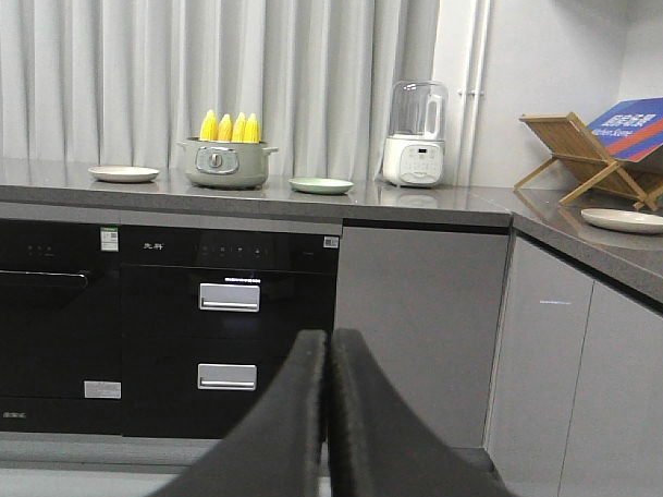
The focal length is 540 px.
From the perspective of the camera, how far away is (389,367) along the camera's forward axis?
1.573m

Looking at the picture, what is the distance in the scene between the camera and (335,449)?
0.097m

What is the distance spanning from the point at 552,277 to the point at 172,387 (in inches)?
41.92

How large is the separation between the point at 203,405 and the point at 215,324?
256mm

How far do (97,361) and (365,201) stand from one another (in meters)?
0.875

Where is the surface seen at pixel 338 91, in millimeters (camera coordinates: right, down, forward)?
(25, -584, 1986)

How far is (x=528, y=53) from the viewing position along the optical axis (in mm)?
1973

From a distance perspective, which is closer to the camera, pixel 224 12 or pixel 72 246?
pixel 72 246

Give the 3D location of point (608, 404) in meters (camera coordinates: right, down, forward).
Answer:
(0.502, 0.284, 0.997)

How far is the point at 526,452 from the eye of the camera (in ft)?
4.462

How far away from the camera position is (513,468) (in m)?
1.449

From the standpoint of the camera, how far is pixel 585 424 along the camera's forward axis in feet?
3.527

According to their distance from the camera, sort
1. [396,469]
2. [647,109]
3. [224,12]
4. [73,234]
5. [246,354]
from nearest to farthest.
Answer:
[396,469] → [73,234] → [246,354] → [647,109] → [224,12]

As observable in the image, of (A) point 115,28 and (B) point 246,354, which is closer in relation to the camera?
(B) point 246,354

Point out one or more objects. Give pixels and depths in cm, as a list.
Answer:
- pale green pot (228, 164): 150.7 cm
- white plate (122, 173): 157.0 cm
- wooden rack (589, 154): 166.7 cm
- white blender (417, 133): 190.6 cm
- green plate (321, 185): 156.3 cm

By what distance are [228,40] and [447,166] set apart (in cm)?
93.3

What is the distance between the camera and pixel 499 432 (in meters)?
1.549

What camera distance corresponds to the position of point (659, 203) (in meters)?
1.659
